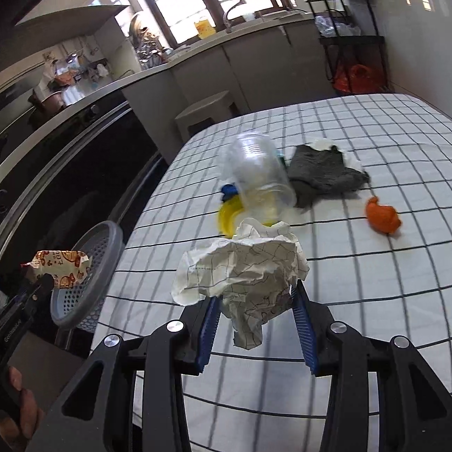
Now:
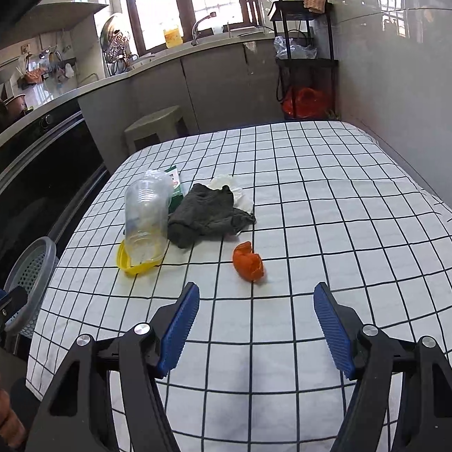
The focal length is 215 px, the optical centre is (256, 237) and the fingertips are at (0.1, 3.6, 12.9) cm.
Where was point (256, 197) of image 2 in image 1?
[360, 159]
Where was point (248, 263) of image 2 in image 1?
[386, 214]
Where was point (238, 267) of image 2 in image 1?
[375, 219]
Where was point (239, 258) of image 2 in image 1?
[374, 210]
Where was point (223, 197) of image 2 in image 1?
[333, 157]
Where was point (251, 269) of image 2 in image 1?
[390, 220]
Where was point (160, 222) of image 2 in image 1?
[281, 177]
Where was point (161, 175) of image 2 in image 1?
[262, 135]
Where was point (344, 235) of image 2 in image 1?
[450, 192]
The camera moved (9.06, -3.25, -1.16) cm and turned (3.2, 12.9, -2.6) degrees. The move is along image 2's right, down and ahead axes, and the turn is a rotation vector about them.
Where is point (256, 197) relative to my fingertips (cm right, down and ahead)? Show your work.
Same point in image 1: (360, 159)
Lens distortion: too large to triangulate
Depth by eye ≈ 31.7 cm
Right of the camera = (x - centre x) · depth / focal length = (256 - 256) · 31.7 / 215 = 0.0 cm
Down from the camera = (y - centre y) · depth / focal length = (197 - 237) · 31.7 / 215 = -5.9 cm
From the fingertips = (right, down, depth) - fingertips = (0.0, -5.9, 31.7) - (0.1, 3.6, 12.9) = (-0.1, -9.5, 18.8) cm
Would the fingertips close on that exact spot? no
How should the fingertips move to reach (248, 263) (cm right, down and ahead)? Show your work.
Same point in image 1: (386, 214)
Lens distortion: too large to triangulate
Depth by eye ≈ 21.3 cm
Right of the camera = (x - centre x) · depth / focal length = (248 - 256) · 21.3 / 215 = -0.8 cm
Down from the camera = (y - centre y) · depth / focal length = (263 - 237) · 21.3 / 215 = 2.6 cm
From the fingertips = (right, down, depth) - fingertips = (-0.8, 2.6, 21.3) - (0.1, 3.6, 12.9) = (-0.9, -1.0, 8.4) cm
Would the fingertips close on that exact spot? no
